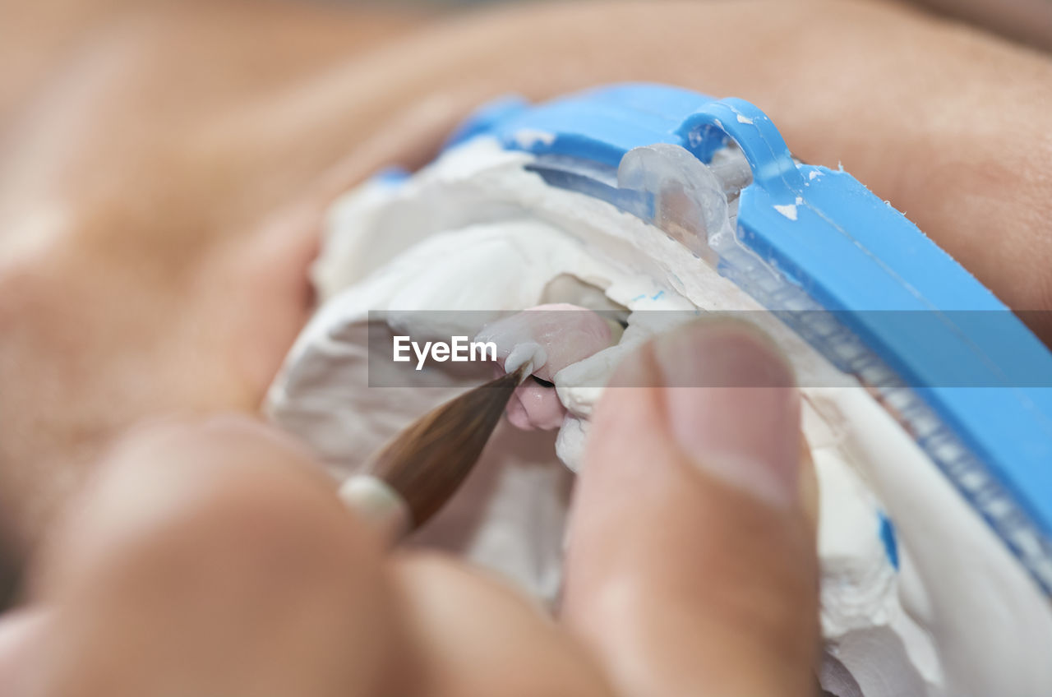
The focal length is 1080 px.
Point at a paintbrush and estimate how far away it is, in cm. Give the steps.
Pixel: (428, 459)
Edge pixels: (365, 516), (532, 362)
Size in pixels = √((532 - 365)² + (516 - 362)²) = 227 px
Actual size ≈ 1.9 cm
Depth = focal length · actual size / size in pixels = 1080 · 1.9 / 227 = 9.0 cm
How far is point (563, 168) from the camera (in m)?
0.100
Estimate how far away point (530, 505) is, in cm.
11.5
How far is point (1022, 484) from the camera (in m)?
0.078
